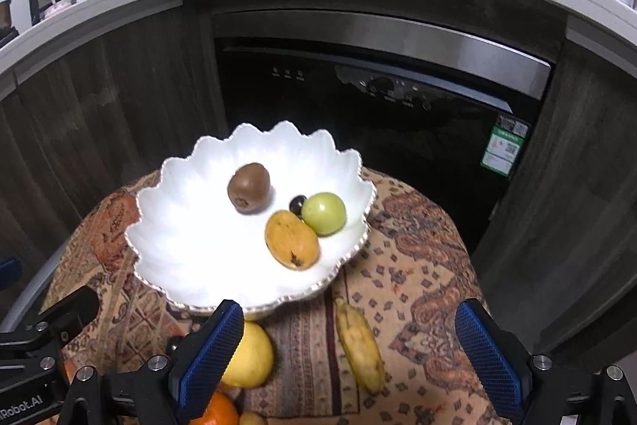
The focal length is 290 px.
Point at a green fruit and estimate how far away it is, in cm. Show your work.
Location: (325, 213)
Opposite edges: (309, 197), (342, 229)
Span in the image = sqrt((342 - 309)^2 + (229 - 197)^2) = 46 px
True span ≈ 5.0 cm
Depth = focal length * true span / span in the image = 290 * 5.0 / 46 = 31.5 cm
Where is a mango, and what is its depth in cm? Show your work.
Location: (292, 240)
Opposite edges: (275, 259), (306, 224)
Span in the image = sqrt((306 - 275)^2 + (259 - 224)^2) = 47 px
True span ≈ 4.9 cm
Depth = focal length * true span / span in the image = 290 * 4.9 / 47 = 30.2 cm
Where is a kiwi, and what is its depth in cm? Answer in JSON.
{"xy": [249, 188], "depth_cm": 32.8}
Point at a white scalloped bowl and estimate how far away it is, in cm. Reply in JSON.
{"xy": [189, 235], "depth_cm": 32.8}
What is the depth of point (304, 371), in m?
0.239
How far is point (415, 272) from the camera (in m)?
0.314
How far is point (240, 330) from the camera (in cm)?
10.4
